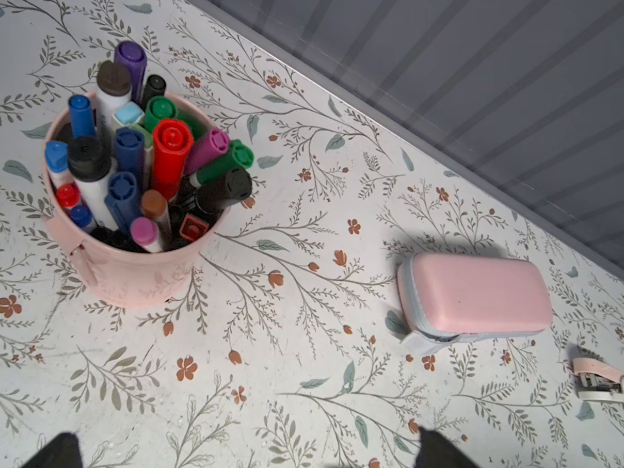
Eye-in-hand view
Give the 3D distance separating the point at (385, 300) and the point at (136, 436). Answer in cm. A rough figure will do.
Best guess: 24 cm.
Guess how far the point at (136, 436) is from the lens. Answer in cm. A rough figure will do.
Estimated at 21 cm.
which is deeper the point at (361, 400) or the point at (540, 130)
The point at (540, 130) lies farther out.
Give the depth of the point at (612, 53) relative to the camera. Answer in cm. A rough figure will do.
That's 39 cm.
The point at (385, 300) closer than the point at (612, 210)? Yes or no?
yes
